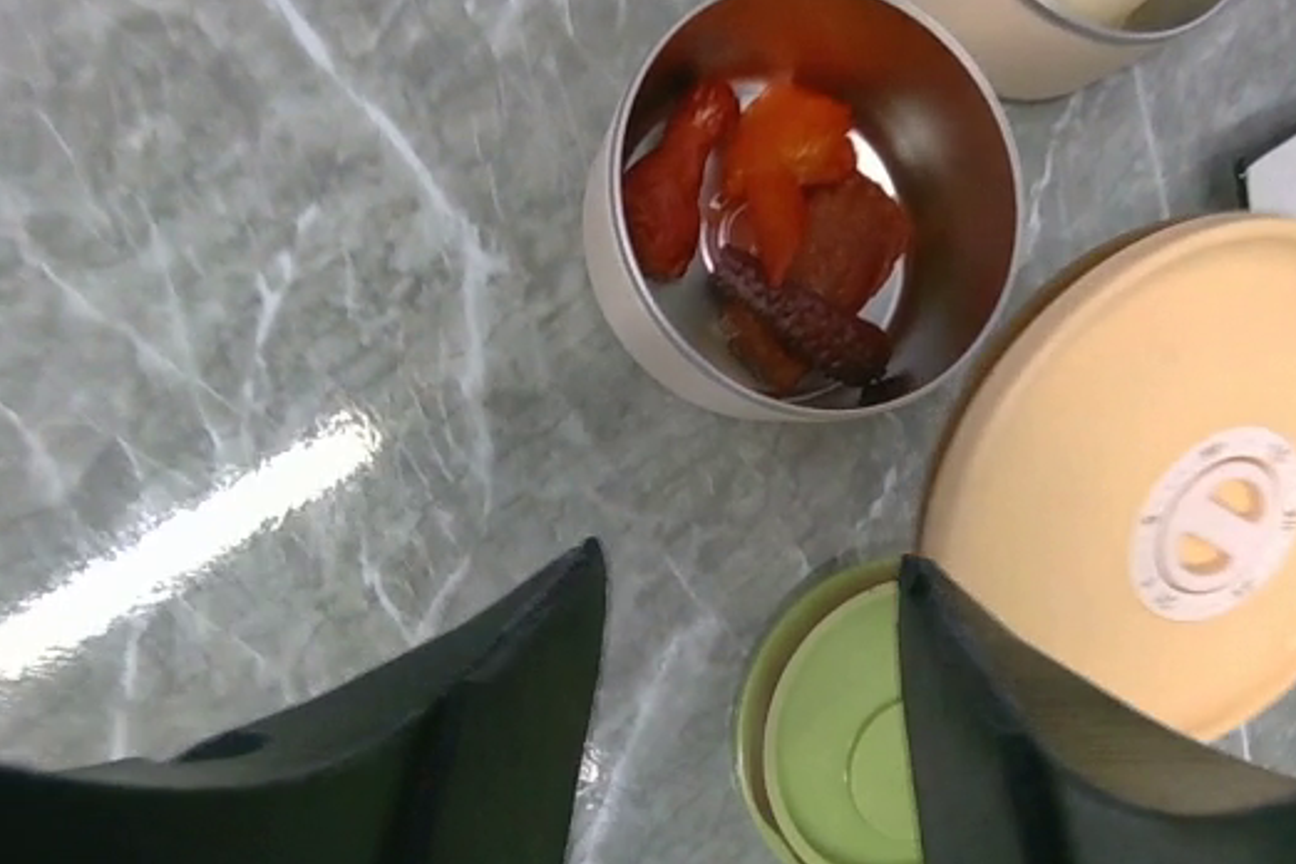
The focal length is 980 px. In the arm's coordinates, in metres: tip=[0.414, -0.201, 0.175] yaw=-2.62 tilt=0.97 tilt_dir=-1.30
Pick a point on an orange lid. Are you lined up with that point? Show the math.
Orange lid: at (1180, 470)
Where the gripper would land if lowered straight down: (599, 538)
Offset right in the image ≈ 0.088 m
Offset up in the image ≈ 0.017 m
Image right, in the arm's axes = (cos(yaw), sin(yaw)) = (cos(-2.62), sin(-2.62)) = (-0.867, -0.498)
Image up, in the arm's axes = (-sin(yaw), cos(yaw)) = (0.498, -0.867)
Move = offset right × image right + offset up × image up = 0.088 × (-0.867, -0.498) + 0.017 × (0.498, -0.867) = (-0.068, -0.059) m
Target = tip + move = (0.414, -0.201) + (-0.068, -0.059) = (0.346, -0.260) m
Length of the move = √((-0.068)² + (-0.059)²) = 0.090 m
Lined up (within 0.02 m)? 0.090 ≥ 0.02, so no
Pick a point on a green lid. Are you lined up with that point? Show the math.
Green lid: at (837, 780)
Where the gripper would land if lowered straight down: (599, 538)
Offset right in the image ≈ 0.077 m
Offset up in the image ≈ -0.078 m
Image right, in the arm's axes = (cos(yaw), sin(yaw)) = (cos(-2.62), sin(-2.62)) = (-0.867, -0.498)
Image up, in the arm's axes = (-sin(yaw), cos(yaw)) = (0.498, -0.867)
Move = offset right × image right + offset up × image up = 0.077 × (-0.867, -0.498) + (-0.078) × (0.498, -0.867) = (-0.106, 0.029) m
Target = tip + move = (0.414, -0.201) + (-0.106, 0.029) = (0.308, -0.172) m
Length of the move = √((-0.106)² + 0.029²) = 0.110 m
Lined up (within 0.02 m)? 0.110 ≥ 0.02, so no
